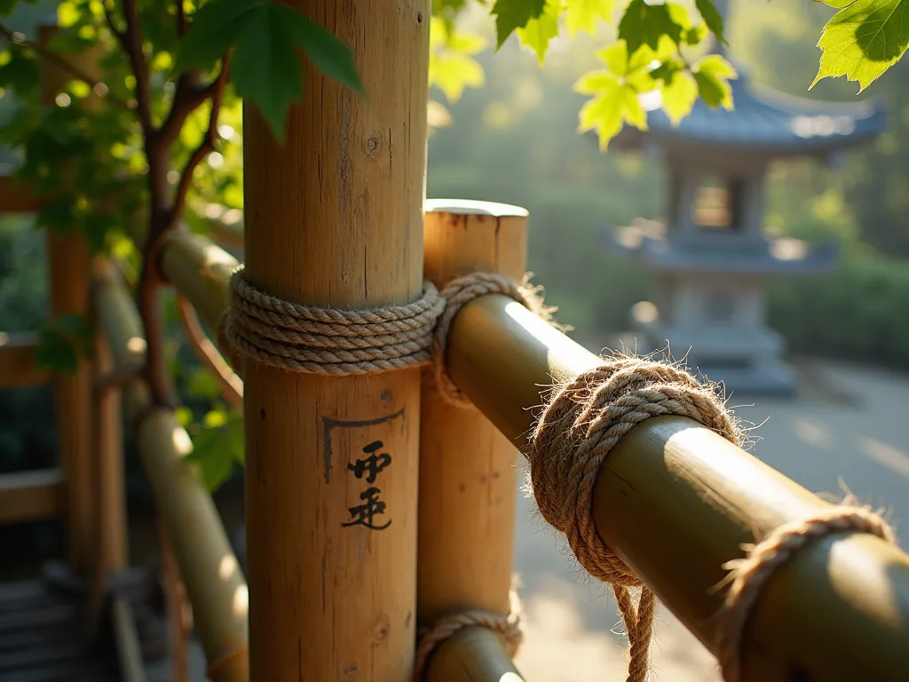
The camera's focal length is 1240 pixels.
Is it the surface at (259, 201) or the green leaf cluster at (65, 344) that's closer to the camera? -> The surface at (259, 201)
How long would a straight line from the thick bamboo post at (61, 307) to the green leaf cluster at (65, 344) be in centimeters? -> 19.4 centimeters
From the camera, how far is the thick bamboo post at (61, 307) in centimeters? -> 177.8 centimeters
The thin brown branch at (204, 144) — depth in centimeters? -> 111.9 centimeters
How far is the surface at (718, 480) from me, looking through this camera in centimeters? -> 65.8 centimeters
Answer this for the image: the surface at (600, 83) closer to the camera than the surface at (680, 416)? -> No
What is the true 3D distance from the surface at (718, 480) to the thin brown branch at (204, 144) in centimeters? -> 63.9 centimeters
